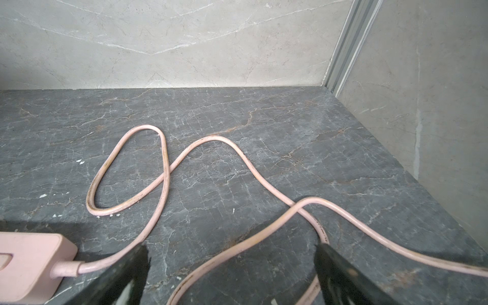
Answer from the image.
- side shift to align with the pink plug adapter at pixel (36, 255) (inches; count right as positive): -6.5
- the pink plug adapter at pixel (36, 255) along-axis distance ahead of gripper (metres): 0.027
